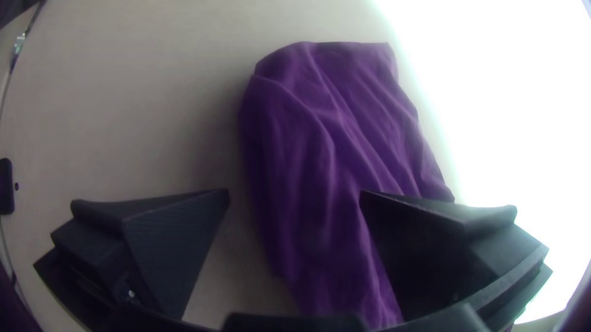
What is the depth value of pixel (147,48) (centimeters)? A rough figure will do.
14

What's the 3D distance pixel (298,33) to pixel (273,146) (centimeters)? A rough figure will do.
21

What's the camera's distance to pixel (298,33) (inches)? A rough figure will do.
10

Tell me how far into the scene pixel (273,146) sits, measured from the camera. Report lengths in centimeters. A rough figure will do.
11

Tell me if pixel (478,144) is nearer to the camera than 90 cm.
Yes.

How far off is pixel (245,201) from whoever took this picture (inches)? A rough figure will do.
6

